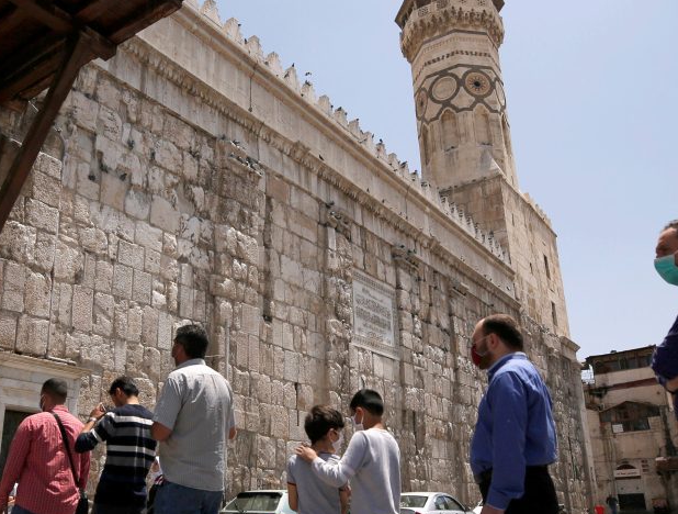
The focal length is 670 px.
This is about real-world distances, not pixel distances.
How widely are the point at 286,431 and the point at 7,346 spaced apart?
5962 millimetres

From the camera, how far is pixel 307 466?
11.5 feet

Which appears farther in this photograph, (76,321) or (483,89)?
(483,89)

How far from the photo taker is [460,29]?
97.3ft

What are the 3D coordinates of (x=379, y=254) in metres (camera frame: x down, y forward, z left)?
(-0.04, 17.50, -0.94)

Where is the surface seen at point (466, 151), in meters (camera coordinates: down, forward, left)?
(-4.06, 27.71, -4.79)

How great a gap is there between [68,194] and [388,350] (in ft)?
31.4

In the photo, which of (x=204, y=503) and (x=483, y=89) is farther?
(x=483, y=89)

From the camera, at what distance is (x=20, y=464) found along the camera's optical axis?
13.4 feet

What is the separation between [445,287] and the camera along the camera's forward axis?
20.7 metres

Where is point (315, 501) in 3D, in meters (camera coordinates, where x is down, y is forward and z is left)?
(1.25, 3.42, 0.13)

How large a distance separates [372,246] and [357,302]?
1.91 m

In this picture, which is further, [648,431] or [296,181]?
[648,431]

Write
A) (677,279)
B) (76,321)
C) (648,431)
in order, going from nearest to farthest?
(677,279), (76,321), (648,431)

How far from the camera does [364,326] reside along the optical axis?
15974 mm

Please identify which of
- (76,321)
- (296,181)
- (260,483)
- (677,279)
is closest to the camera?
(677,279)

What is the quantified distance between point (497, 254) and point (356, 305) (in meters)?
10.3

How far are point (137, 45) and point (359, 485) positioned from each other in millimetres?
9731

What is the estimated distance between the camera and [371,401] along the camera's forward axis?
3.77 meters

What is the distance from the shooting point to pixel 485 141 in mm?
27894

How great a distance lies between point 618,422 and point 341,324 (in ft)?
113

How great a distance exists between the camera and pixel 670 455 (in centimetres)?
4082

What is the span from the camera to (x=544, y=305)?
27979 mm
